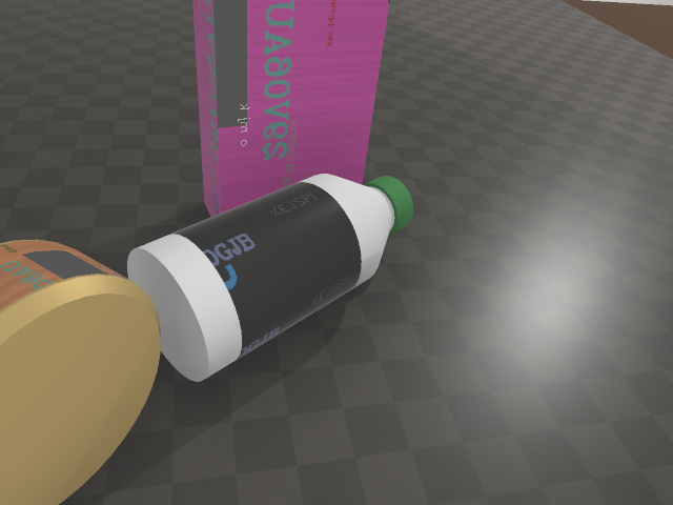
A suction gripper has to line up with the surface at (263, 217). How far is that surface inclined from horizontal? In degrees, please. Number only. 3
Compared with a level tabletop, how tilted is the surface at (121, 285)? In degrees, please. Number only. 61
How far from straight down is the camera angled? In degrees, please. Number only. 52
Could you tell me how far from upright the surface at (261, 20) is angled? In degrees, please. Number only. 0
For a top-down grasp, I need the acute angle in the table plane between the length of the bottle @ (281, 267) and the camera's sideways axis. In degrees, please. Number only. 45
